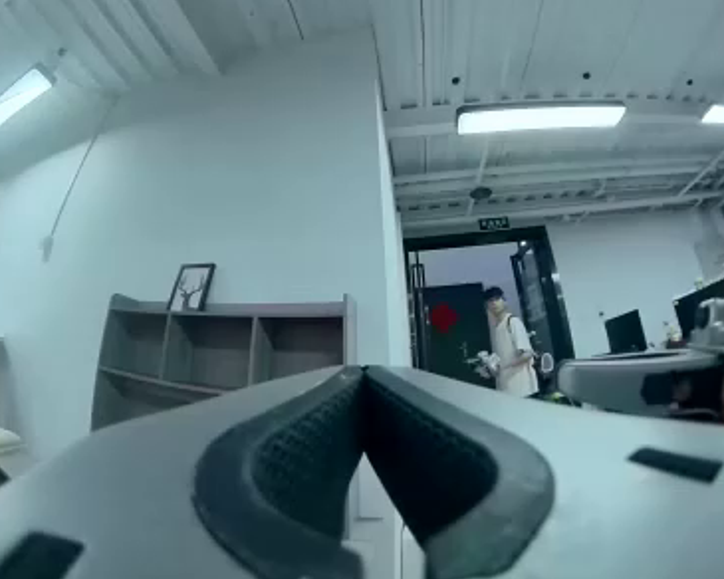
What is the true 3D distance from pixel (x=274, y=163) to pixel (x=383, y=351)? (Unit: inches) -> Approx. 32.7 in.
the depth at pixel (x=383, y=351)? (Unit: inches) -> Approx. 33.7 in.
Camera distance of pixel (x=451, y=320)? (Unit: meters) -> Approx. 3.531 m.
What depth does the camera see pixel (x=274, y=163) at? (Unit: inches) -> Approx. 43.3 in.
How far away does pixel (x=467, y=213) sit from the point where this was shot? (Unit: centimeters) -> Approx. 295.6 cm.
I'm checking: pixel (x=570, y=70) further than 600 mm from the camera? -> Yes.
